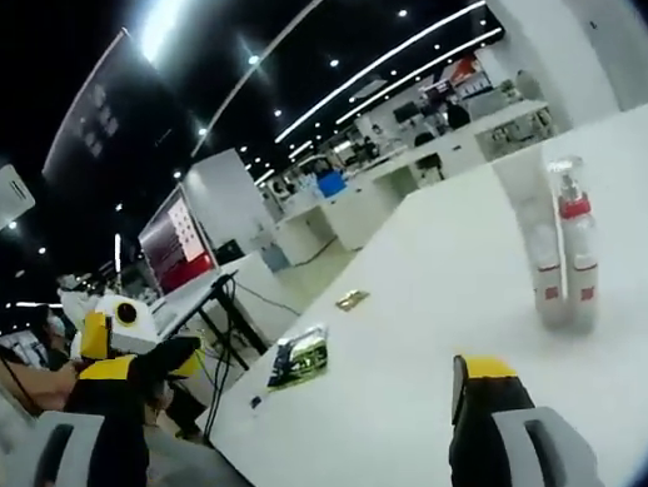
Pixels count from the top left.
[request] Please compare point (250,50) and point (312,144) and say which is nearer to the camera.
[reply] It looks like point (250,50) is nearer.
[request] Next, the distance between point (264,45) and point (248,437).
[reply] 3.50 metres
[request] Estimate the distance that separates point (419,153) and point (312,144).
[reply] About 3.36 metres.
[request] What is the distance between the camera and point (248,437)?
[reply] 0.30 metres from the camera.
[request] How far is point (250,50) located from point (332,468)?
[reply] My estimate is 3.51 metres.
